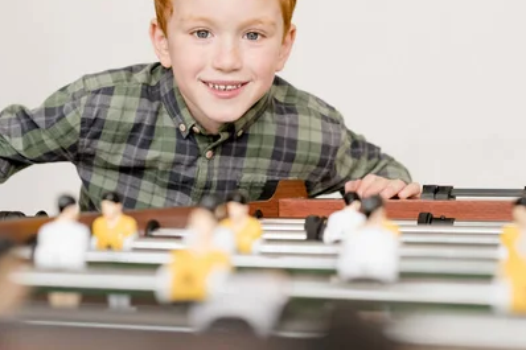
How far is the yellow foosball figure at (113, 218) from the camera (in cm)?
83.9
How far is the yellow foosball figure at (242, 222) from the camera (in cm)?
80.1
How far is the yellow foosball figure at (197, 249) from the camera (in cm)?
60.2
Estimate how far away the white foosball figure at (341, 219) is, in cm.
84.4
